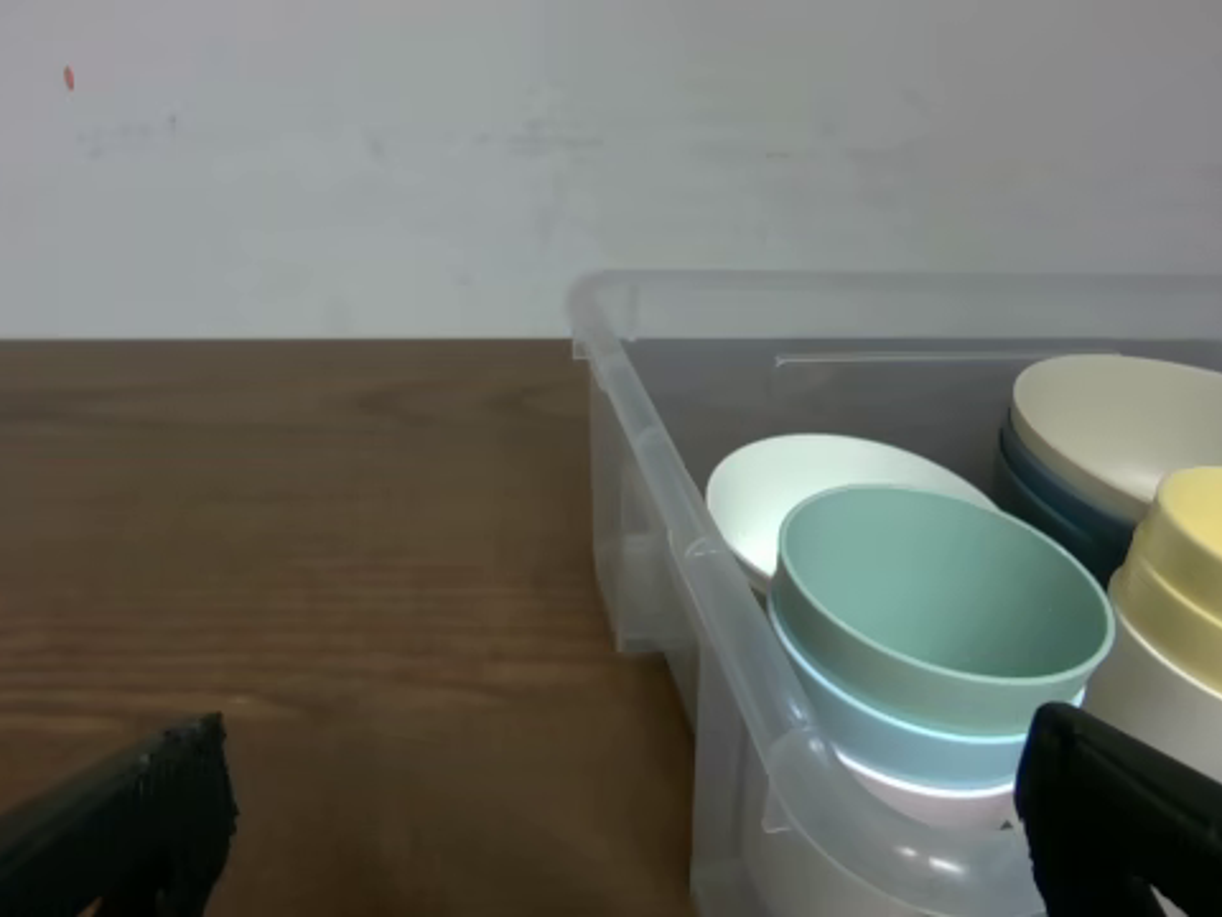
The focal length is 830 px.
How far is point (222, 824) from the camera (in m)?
0.094
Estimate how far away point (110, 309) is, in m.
0.564
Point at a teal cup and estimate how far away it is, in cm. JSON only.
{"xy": [940, 607], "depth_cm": 22.9}
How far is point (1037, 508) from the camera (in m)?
0.321
